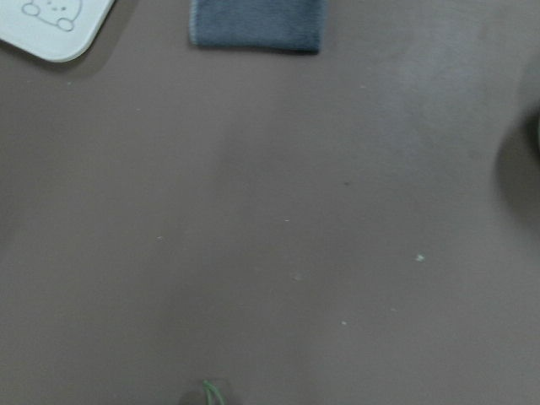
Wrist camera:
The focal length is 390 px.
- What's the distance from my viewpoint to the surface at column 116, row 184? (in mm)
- Approximately 361 millimeters
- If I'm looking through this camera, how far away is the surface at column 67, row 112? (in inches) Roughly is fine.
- Approximately 15 inches
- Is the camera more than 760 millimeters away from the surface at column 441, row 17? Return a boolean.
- False
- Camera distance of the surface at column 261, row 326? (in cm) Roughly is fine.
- Approximately 33 centimeters
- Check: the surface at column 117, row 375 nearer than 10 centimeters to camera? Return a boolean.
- False
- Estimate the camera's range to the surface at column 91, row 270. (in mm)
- Approximately 353 millimeters
